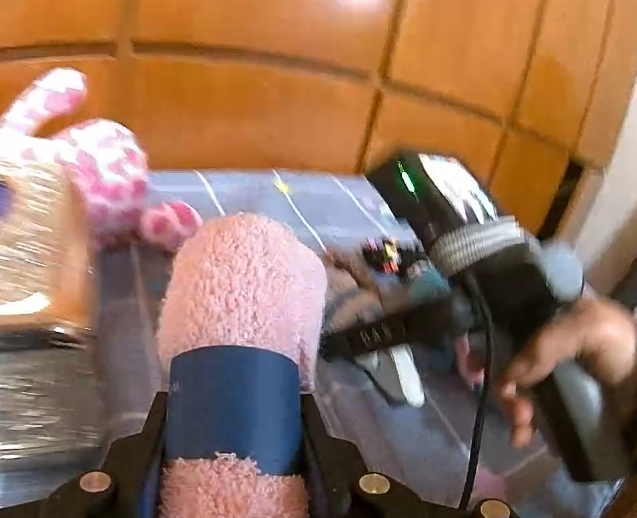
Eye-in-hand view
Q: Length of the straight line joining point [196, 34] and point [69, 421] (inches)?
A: about 19.0 in
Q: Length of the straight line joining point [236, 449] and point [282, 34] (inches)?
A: about 22.0 in
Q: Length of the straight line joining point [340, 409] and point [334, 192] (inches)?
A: about 15.1 in
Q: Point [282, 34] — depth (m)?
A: about 0.511 m
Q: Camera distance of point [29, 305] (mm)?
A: about 121 mm
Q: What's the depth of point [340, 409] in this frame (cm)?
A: about 25.9 cm
